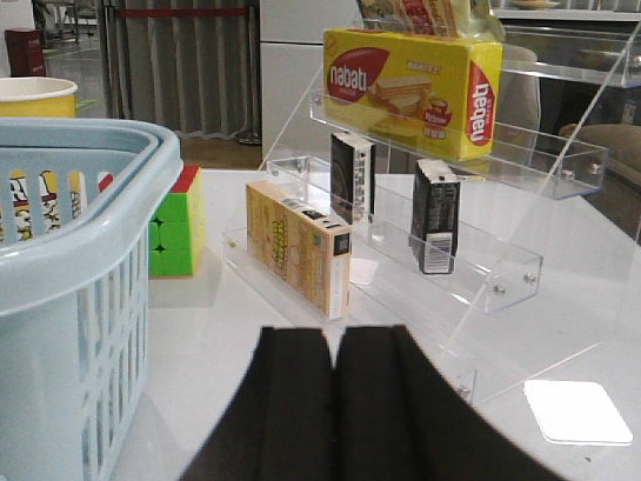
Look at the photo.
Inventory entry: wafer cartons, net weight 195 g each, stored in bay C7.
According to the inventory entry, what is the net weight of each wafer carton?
195 g

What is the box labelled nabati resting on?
It is resting on the top step of a clear stepped stand.

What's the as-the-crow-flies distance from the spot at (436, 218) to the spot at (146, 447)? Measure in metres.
Estimated: 0.244m.

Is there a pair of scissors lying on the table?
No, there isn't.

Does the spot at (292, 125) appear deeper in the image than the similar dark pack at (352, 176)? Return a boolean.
True

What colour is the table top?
The table top is white.

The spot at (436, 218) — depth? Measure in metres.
Around 0.412m.

